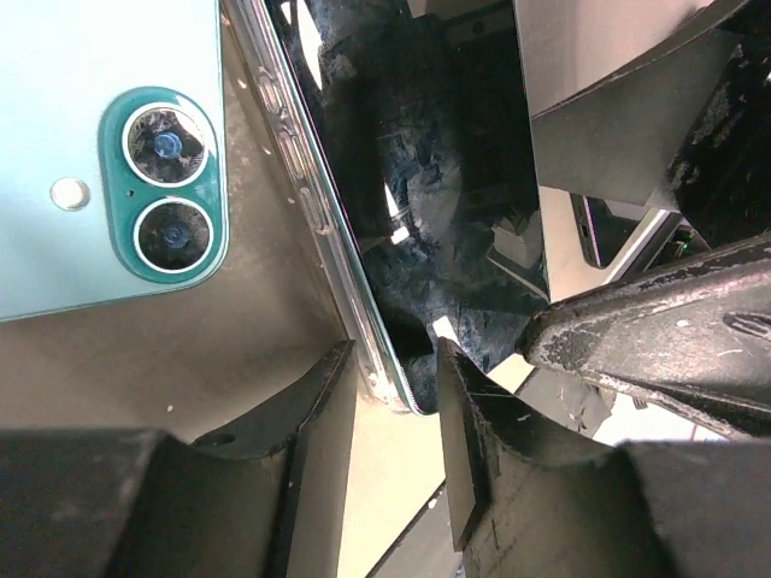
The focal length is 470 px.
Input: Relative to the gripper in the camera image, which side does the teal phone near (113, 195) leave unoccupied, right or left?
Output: Right.
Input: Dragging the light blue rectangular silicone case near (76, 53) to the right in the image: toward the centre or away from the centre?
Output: Toward the centre.
